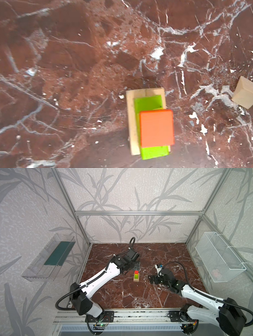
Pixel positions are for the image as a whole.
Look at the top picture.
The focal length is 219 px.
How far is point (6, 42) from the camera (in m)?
0.29
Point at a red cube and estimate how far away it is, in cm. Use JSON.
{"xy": [156, 128], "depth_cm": 20.2}
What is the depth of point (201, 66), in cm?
33.0
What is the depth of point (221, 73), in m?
0.33
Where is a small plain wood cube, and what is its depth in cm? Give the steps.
Position in the image: (245, 96)
Endpoints: (241, 106), (252, 82)
Span in pixels = sqrt((252 - 241)^2 + (106 - 82)^2) = 26 px
True span ≈ 3.8 cm
Distance = focal length * true span / span in pixels = 219 * 3.8 / 26 = 32.0 cm
